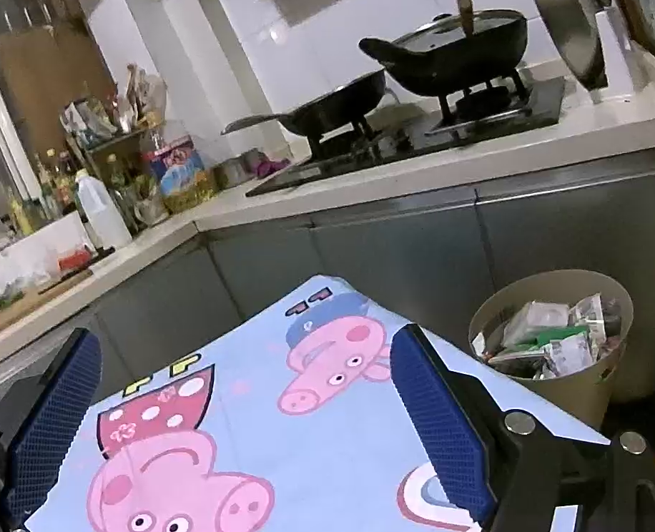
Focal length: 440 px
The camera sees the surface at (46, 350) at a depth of 82.8 centimeters.
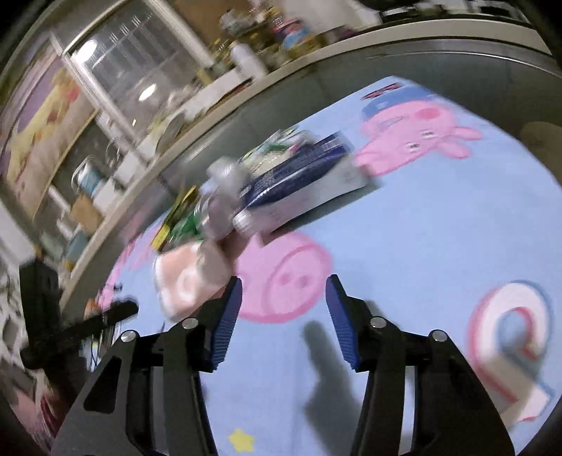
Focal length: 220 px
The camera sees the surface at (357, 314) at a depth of 8.2 centimeters.
